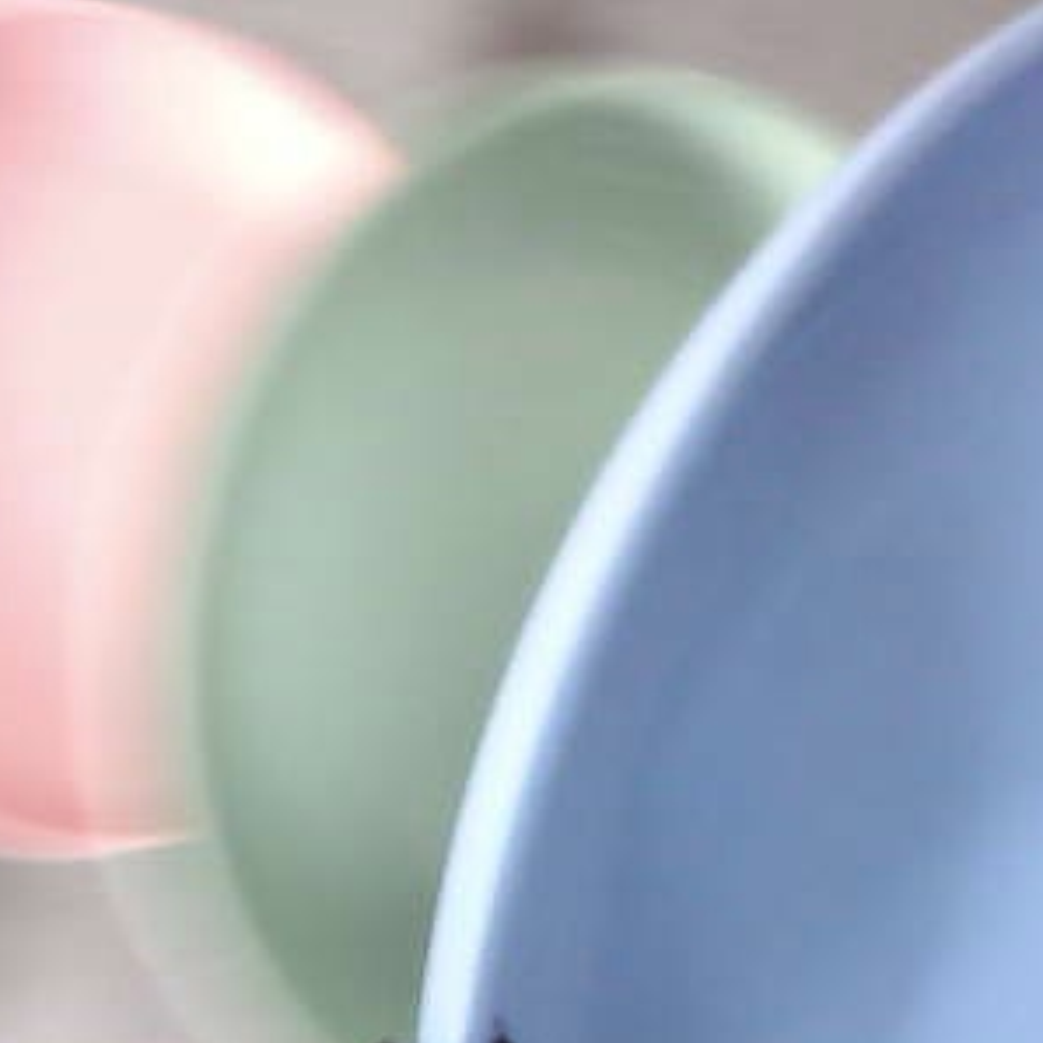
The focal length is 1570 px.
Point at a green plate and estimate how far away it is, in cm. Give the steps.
Position in the image: (446, 390)
Opposite edges: (234, 897), (634, 72)
Size in pixels = sqrt((634 - 234)**2 + (897 - 72)**2) = 917 px
True size ~ 15.1 cm
Depth = focal length * true size / size in pixels = 1570 * 15.1 / 917 = 25.9 cm
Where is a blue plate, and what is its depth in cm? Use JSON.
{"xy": [988, 855], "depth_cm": 18.3}
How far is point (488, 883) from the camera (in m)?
0.115
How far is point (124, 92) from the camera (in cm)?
36.8
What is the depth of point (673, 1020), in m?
0.156
